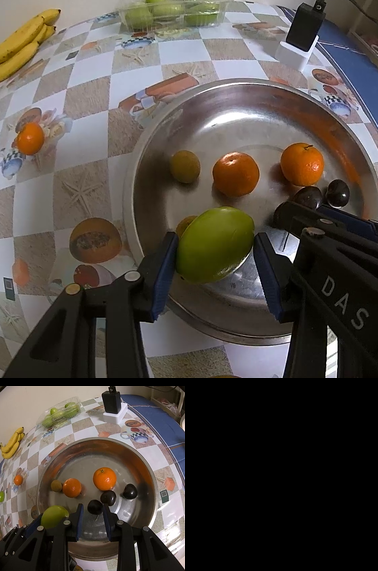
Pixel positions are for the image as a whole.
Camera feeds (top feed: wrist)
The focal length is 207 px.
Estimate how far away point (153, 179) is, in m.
0.162
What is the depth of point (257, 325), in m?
0.124
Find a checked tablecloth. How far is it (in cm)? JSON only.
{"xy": [82, 93], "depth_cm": 20.5}
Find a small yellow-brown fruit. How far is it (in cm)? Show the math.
Pixel: (185, 166)
Edges: (185, 150), (185, 184)
Apparent size = 184 - 150 = 34 px
True size ~ 2.8 cm
Distance from the camera = focal length * true size / apparent size = 207 * 2.8 / 34 = 17.0 cm
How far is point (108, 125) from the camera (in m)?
0.193
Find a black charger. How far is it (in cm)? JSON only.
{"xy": [306, 25], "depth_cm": 19.8}
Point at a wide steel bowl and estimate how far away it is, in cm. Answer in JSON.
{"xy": [243, 104], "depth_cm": 20.1}
